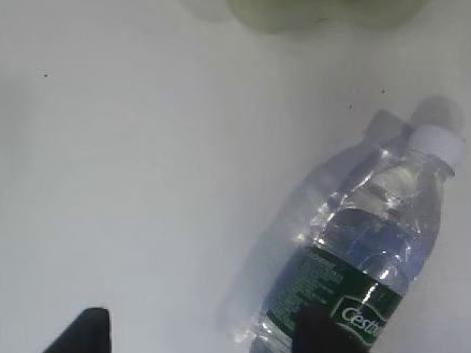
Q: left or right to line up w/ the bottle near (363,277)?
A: My answer: right.
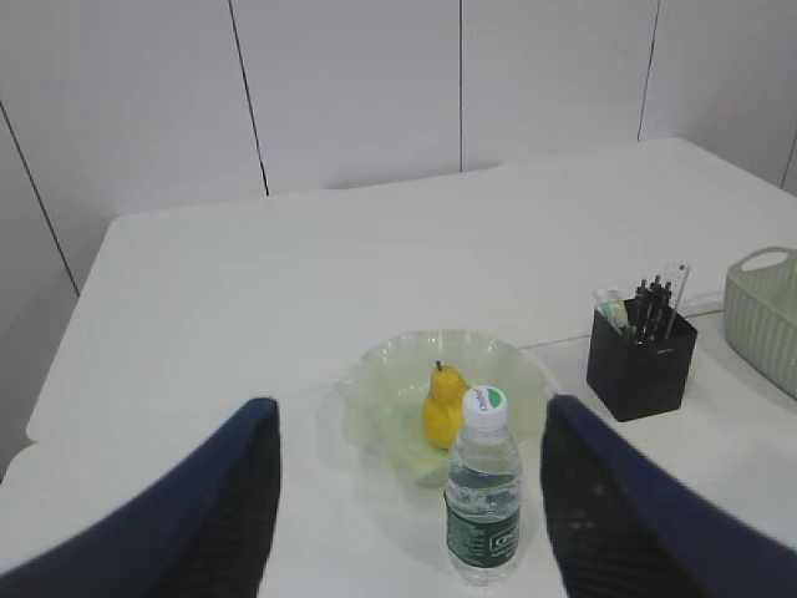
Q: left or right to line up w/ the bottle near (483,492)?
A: My answer: right.
